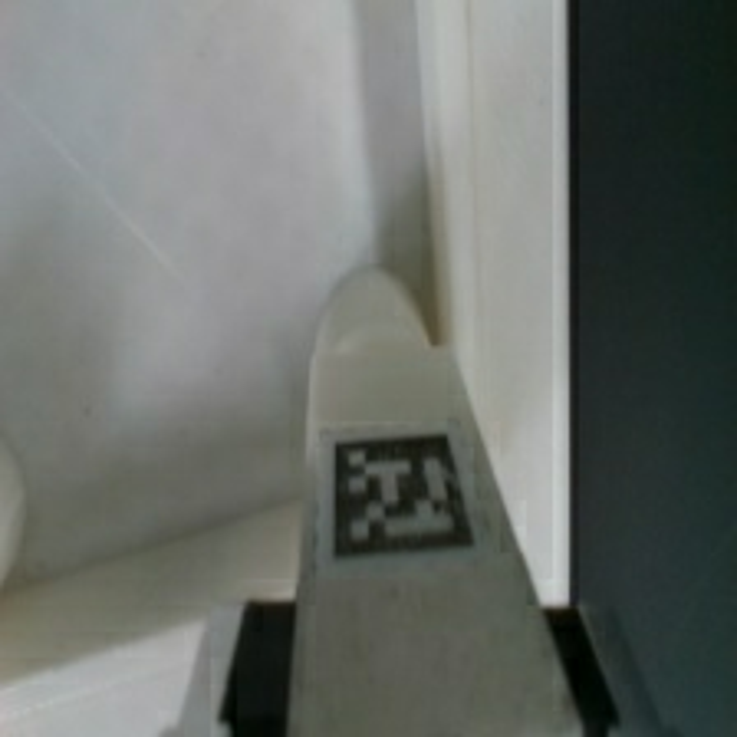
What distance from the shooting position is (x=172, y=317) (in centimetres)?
13.5

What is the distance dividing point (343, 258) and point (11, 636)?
0.103 metres

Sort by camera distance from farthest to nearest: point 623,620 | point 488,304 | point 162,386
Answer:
point 623,620 → point 162,386 → point 488,304

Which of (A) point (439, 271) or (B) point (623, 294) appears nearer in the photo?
(A) point (439, 271)

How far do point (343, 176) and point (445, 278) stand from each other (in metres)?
0.032

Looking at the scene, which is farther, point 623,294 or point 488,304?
point 623,294

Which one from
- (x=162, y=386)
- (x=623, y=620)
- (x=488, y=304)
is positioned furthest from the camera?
(x=623, y=620)

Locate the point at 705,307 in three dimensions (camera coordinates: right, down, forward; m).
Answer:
(0.099, -0.009, 0.155)

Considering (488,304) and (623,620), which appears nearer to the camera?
(488,304)

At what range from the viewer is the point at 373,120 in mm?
130

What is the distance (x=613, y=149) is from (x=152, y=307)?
0.125 m

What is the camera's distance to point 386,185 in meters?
0.134

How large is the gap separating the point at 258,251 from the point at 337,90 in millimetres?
31

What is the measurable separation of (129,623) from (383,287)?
7.9 centimetres

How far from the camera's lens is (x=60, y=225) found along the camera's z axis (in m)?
0.128

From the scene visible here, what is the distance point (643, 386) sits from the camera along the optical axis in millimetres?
159

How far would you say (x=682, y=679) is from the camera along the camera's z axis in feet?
0.603

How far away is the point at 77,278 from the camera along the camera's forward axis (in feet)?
0.430

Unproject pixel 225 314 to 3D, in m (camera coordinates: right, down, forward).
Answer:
(-0.039, -0.007, 0.137)

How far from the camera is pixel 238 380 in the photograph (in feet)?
0.461

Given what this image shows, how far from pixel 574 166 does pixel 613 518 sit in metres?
0.067

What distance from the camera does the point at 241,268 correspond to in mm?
134

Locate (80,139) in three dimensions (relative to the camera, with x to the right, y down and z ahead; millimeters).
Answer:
(-70, -30, 125)
